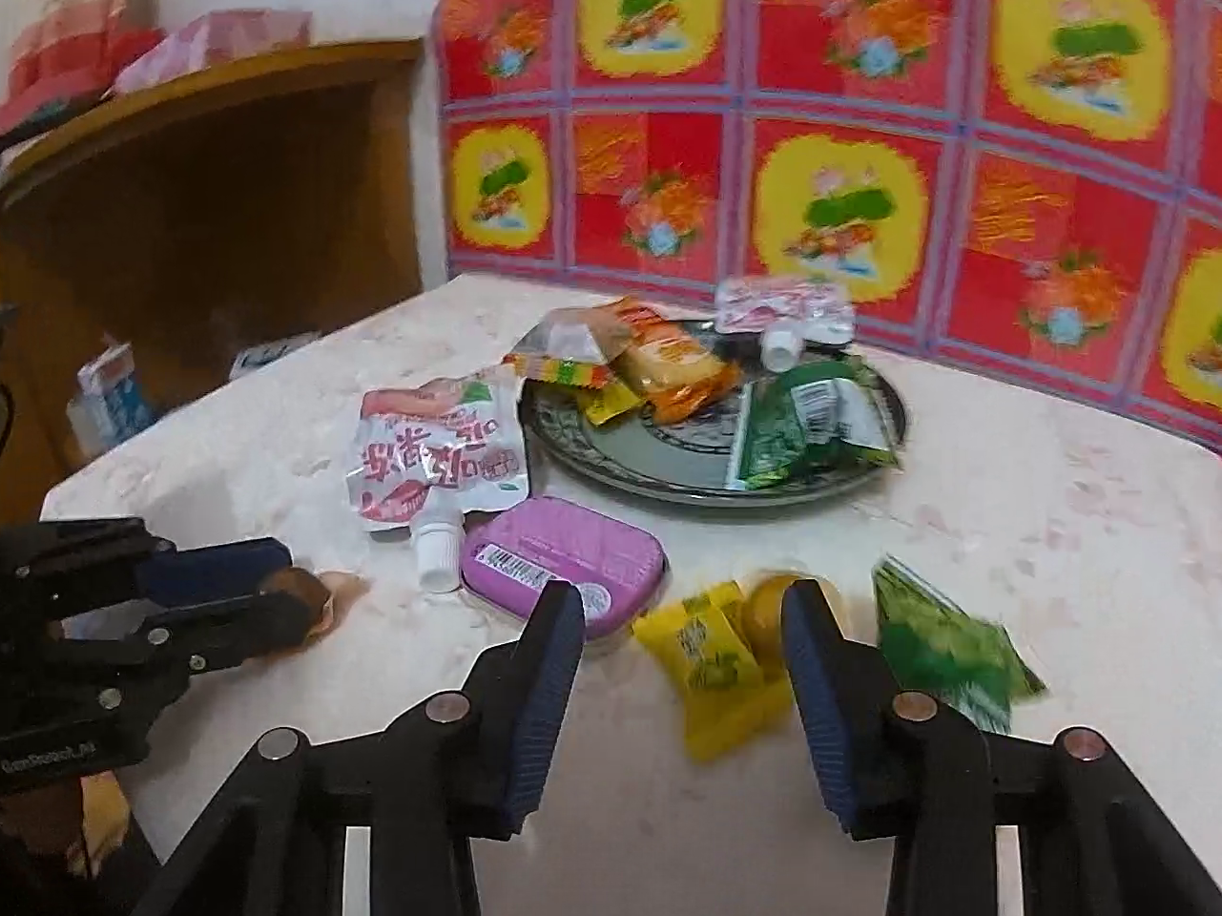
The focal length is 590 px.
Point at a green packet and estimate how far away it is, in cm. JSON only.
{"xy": [814, 417], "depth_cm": 21.0}
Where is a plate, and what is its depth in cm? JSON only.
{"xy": [675, 464], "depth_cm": 24.0}
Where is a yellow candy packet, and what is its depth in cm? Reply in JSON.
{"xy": [692, 636], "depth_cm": 14.9}
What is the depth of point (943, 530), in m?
0.21
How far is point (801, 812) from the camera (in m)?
0.12
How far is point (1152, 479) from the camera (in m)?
0.24
